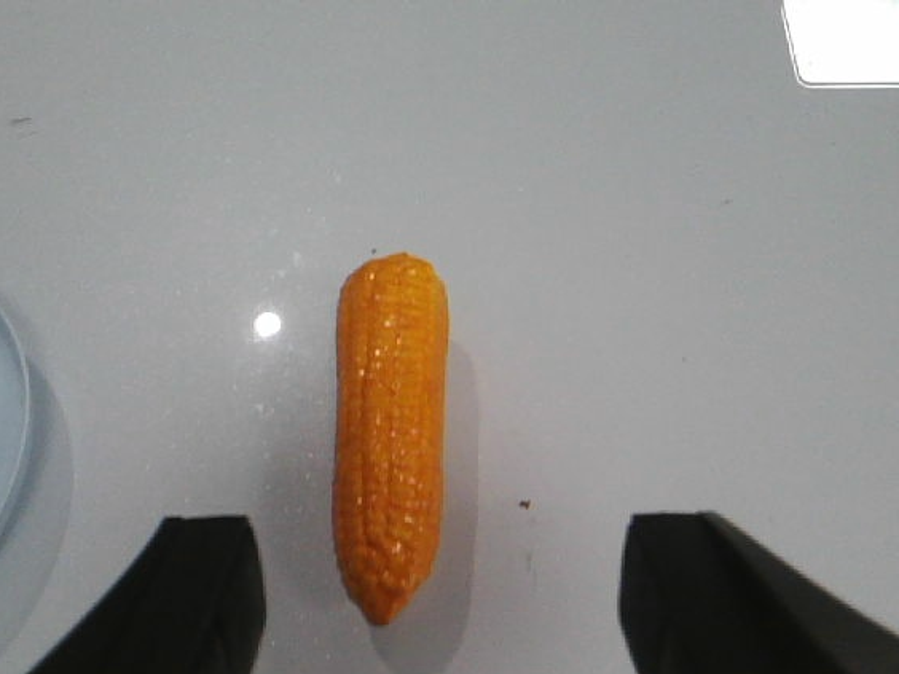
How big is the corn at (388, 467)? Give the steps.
True size ~ 13.6 cm
Edges: (386, 624), (393, 256)
Apparent size = sqrt((393 - 386)**2 + (624 - 256)**2) = 368 px
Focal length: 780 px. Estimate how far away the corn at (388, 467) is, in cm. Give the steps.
Distance = focal length * true size / apparent size = 780 * 13.6 / 368 = 28.8 cm
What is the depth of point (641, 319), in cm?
34.0
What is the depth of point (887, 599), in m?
0.28
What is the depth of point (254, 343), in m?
0.34
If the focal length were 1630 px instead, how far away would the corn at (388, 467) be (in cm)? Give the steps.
Distance = focal length * true size / apparent size = 1630 * 13.6 / 368 = 60.2 cm
